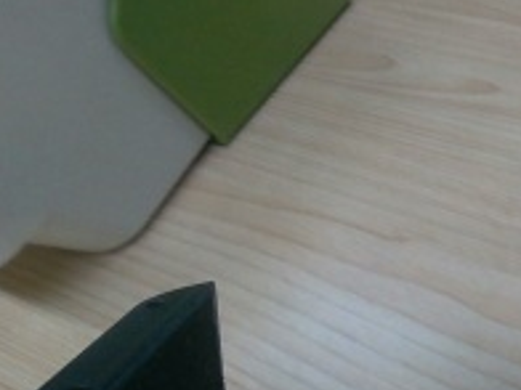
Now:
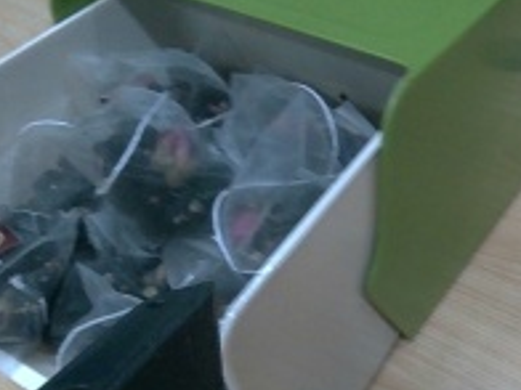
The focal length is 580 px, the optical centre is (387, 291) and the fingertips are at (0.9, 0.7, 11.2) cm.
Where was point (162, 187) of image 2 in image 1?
out of view
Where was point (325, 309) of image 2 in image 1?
[61, 43]
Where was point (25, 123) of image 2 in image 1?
out of view
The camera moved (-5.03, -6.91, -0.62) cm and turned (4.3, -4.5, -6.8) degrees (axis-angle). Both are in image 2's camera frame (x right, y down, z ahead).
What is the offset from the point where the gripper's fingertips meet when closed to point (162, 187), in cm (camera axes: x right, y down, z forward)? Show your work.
Same point in image 1: out of view, so can't triangulate
Depth ≈ 17.2 cm
Right of the camera = (x − centre x) × depth ÷ focal length = (162 − 387) × 17.2 ÷ 580 = -6.7 cm
Down from the camera = (y − centre y) × depth ÷ focal length = (187 − 291) × 17.2 ÷ 580 = -3.1 cm
From the fingertips = (right, down, depth) − fingertips = (-6.7, -3.1, 17.2) − (0.9, 0.7, 11.2) = (-7.6, -3.8, 6.0) cm
Between the fingers? no
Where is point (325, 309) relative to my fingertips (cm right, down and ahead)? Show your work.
Same point in image 1: (61, 43)
Lens distortion: small
Without the rotation = (61, 43) rotated by (-4.3, 4.5, 6.8) degrees = (154, 70)
Shift in y = 70 − 309 = -239 px
Pixels from centre = 70 − 291 = -221 px
Depth = (focal length × move down − pixels from centre × move ahead) ÷ shift = (580 × (-6.91) − (-221) × (-0.62)) ÷ (-239) = (-4007.8 − 137.02) ÷ (-239) = -4144.82 ÷ (-239) = 17.3 cm
Right of the camera = (x − centre x) × depth ÷ focal length = (325 − 387) × 17.3 ÷ 580 = -1.8 cm
Down from the camera = (y − centre y) × depth ÷ focal length = (309 − 291) × 17.3 ÷ 580 = 0.5 cm
From the fingertips = (right, down, depth) − fingertips = (-1.8, 0.5, 17.3) − (0.9, 0.7, 11.2) = (-2.7, -0.2, 6.1) cm
Between the fingers? no
